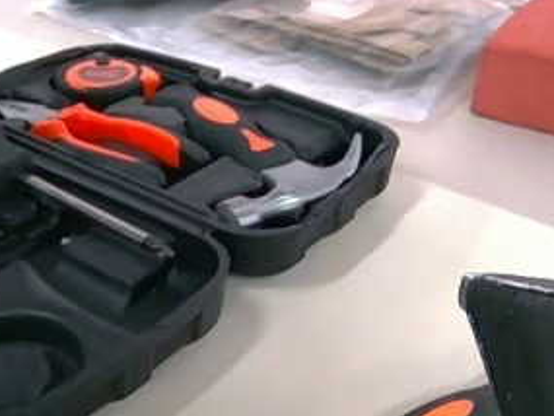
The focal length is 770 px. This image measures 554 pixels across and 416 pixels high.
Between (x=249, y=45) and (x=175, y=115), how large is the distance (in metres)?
0.18

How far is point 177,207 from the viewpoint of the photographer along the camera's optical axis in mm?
351

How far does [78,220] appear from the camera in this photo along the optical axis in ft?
1.15

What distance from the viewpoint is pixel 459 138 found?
0.49 m

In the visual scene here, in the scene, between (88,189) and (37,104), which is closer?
(88,189)

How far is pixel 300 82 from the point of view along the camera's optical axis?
1.797 ft

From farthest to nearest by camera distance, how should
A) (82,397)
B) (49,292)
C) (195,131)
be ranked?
(195,131), (49,292), (82,397)

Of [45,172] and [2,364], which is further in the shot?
[45,172]

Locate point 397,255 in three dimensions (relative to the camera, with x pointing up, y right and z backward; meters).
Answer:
(-0.023, 0.057, -0.375)

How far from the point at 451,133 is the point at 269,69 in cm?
14.7

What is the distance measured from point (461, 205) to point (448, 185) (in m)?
0.02

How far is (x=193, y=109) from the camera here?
442mm

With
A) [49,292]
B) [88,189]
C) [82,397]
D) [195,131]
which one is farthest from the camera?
[195,131]

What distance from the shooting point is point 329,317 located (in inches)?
13.03

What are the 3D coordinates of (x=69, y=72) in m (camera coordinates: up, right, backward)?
(0.086, -0.133, -0.485)

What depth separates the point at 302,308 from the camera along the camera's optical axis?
33.6cm

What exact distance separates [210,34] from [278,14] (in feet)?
0.19

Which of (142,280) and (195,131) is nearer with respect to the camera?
(142,280)

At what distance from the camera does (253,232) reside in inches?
13.26

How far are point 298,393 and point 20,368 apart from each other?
0.10 m

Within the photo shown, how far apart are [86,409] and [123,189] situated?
0.445 feet

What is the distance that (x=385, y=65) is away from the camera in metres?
0.55

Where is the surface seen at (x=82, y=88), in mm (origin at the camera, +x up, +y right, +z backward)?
(73, -119, -466)
